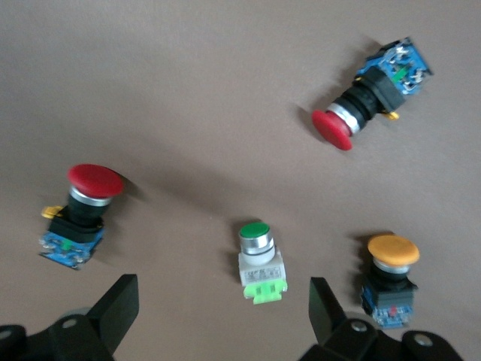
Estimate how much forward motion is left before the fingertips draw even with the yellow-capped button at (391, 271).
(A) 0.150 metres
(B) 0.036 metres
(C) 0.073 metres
C

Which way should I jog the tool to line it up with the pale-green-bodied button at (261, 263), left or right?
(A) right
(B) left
A

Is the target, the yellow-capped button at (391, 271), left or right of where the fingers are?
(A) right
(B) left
A

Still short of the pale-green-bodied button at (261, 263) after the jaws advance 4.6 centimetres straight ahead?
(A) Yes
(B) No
A

